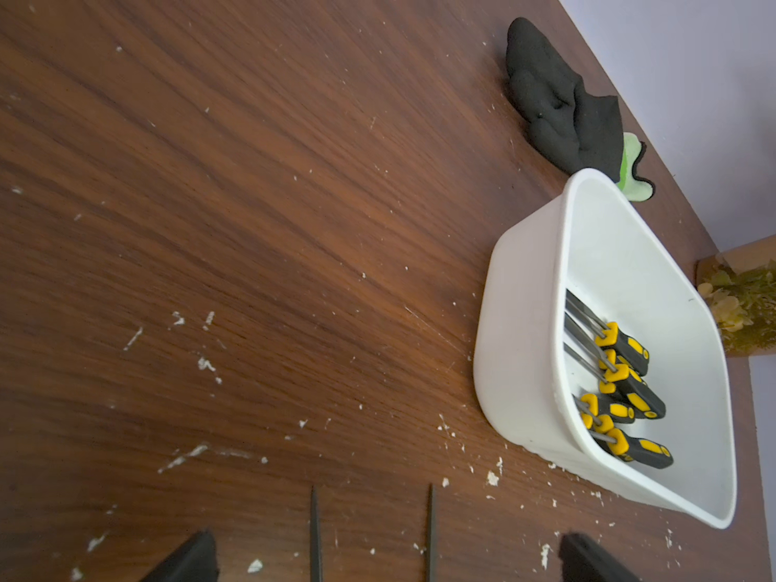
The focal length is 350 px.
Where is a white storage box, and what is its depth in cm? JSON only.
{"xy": [587, 246], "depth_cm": 25.9}
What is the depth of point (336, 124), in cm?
19.2
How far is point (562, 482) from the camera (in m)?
0.25
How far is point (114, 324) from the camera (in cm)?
12.3
